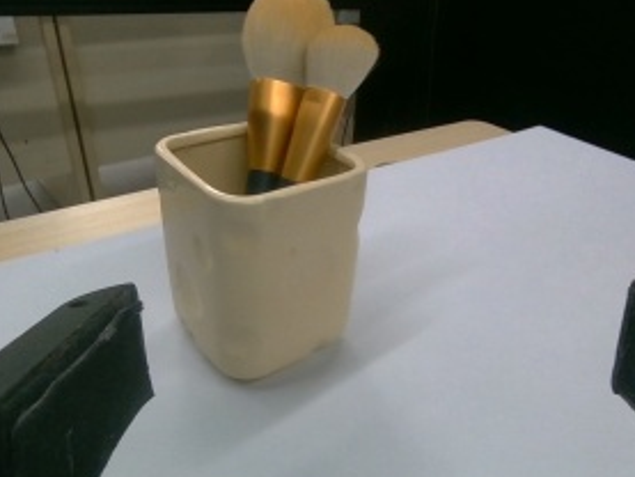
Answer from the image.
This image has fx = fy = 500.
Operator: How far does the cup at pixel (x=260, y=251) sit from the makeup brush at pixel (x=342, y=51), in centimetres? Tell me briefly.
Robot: approx 10.3 centimeters
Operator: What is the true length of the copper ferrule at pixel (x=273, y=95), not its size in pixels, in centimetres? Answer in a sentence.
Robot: That's around 4.4 centimeters.
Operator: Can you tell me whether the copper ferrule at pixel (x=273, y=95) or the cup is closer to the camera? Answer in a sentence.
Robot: It looks like the cup is nearer.
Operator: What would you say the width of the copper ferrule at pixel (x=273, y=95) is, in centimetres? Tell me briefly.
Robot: Close to 2.2 centimeters.
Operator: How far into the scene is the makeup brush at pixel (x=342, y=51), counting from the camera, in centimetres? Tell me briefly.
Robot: Close to 23.3 centimeters.
